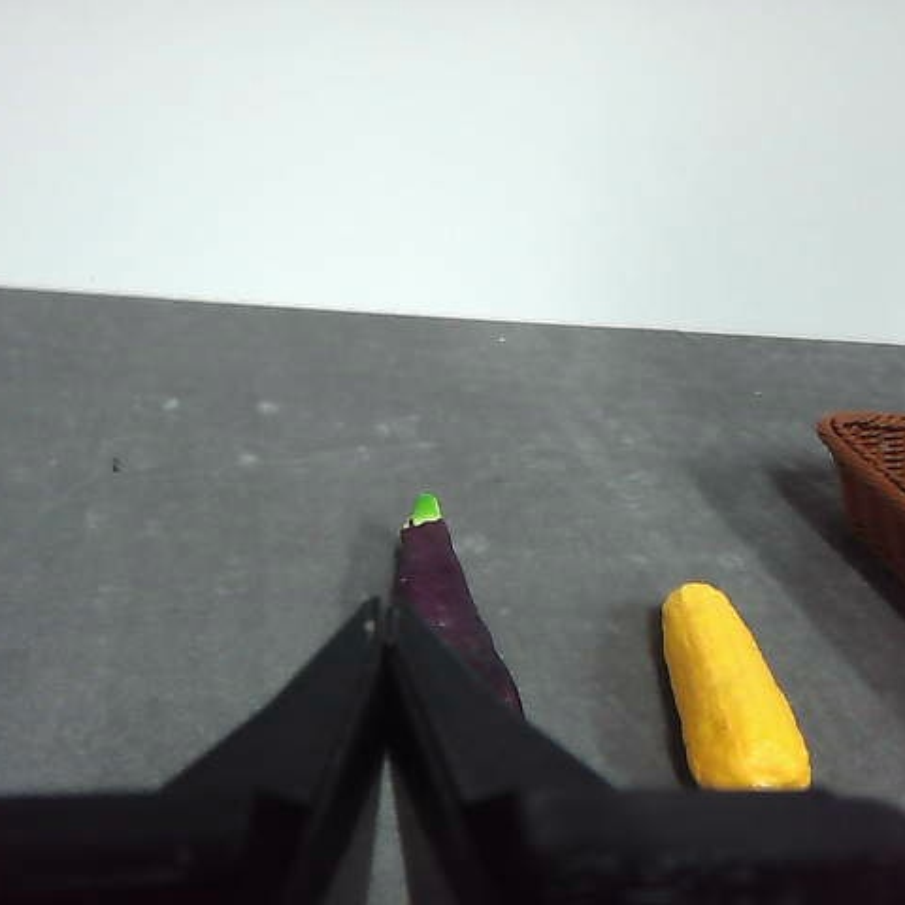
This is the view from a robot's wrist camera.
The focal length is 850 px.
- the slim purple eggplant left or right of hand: right
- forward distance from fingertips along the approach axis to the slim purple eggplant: 23.2 cm
